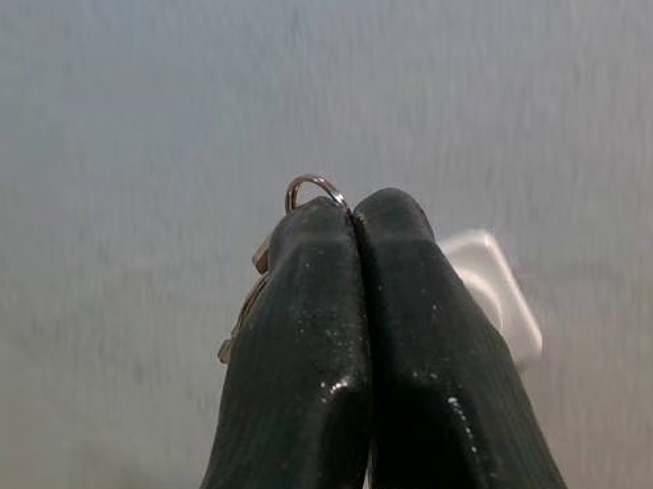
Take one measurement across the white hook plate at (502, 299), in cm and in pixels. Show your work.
True size ≈ 4.1 cm
Edge pixels: (461, 234), (539, 355)
Size in the image = √((539 - 461)² + (355 - 234)²) = 144 px
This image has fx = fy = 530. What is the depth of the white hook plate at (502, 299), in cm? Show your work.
Depth = focal length × true size / size in the image = 530 × 4.1 / 144 = 15.1 cm
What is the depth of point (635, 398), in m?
0.150
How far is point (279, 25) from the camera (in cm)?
17.1
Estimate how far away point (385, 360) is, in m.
0.060
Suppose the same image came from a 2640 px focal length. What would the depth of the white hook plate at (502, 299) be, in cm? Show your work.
Depth = focal length × true size / size in the image = 2640 × 4.1 / 144 = 75.2 cm
